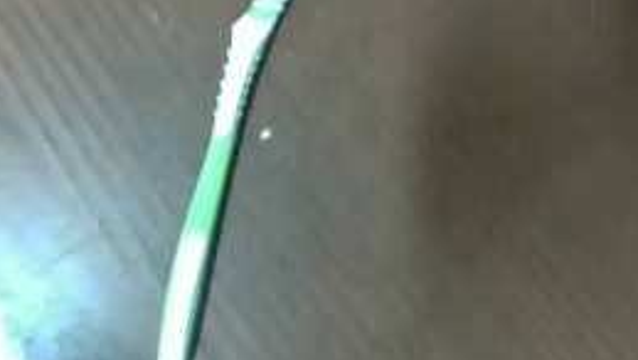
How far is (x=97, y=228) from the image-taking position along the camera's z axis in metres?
0.256

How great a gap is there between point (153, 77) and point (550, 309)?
14.8cm

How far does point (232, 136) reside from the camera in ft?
0.840

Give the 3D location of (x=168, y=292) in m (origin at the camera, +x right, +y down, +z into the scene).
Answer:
(-0.050, 0.036, 0.257)

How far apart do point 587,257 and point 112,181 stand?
15.5 cm

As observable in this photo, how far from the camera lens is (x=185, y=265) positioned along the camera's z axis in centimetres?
25.6

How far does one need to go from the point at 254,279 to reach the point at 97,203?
57mm

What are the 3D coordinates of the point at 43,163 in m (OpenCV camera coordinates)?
(-0.091, -0.005, 0.254)

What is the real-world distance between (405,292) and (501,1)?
0.320 feet

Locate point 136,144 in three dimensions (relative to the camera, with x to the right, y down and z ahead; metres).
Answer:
(-0.060, -0.012, 0.256)

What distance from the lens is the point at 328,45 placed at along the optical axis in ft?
0.851

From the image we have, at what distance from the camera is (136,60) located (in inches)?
10.04

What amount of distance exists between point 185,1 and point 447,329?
0.135 m

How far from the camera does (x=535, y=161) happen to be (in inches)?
10.44

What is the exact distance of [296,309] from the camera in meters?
0.261

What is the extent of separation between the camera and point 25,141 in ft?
0.830

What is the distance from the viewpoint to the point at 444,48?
0.262m

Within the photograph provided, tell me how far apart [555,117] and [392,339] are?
0.088 metres
